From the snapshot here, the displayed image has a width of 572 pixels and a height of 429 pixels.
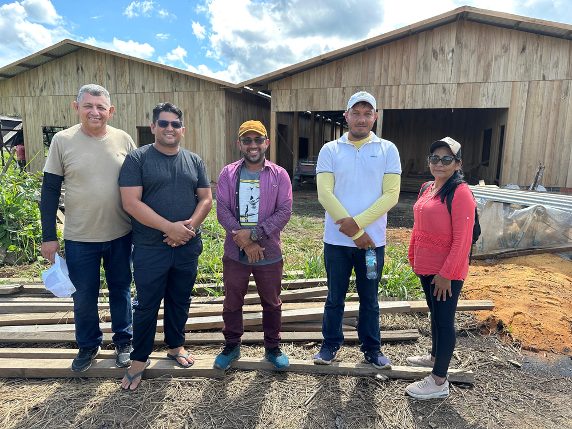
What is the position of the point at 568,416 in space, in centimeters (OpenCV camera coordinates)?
(205, 147, 254)

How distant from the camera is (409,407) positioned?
2.57m

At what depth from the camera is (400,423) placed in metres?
2.44

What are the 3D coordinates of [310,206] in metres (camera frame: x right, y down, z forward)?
(0.74, -0.25, 10.62)

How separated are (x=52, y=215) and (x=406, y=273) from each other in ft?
12.6

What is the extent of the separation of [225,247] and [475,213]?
1.88 meters

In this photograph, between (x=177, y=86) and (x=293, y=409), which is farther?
(x=177, y=86)

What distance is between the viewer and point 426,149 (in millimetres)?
15984

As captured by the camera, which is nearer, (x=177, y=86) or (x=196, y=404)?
(x=196, y=404)

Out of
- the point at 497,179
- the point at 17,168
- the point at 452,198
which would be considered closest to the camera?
the point at 452,198

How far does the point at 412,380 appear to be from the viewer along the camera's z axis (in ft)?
9.41

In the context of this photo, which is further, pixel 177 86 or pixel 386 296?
pixel 177 86

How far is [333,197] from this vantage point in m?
2.73

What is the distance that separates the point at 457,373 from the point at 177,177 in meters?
2.74

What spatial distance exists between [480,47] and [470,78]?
0.85 m

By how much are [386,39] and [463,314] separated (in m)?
8.73

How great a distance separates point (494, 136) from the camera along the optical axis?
12344mm

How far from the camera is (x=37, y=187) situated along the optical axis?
6.45 meters

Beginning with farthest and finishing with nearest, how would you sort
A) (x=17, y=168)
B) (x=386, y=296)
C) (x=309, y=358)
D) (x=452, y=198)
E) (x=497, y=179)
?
1. (x=497, y=179)
2. (x=17, y=168)
3. (x=386, y=296)
4. (x=309, y=358)
5. (x=452, y=198)

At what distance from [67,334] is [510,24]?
38.1 feet

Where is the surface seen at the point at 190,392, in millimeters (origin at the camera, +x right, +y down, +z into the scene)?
(-737, 1378, 2703)

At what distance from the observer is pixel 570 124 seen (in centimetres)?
930

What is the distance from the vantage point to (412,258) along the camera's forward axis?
9.47ft
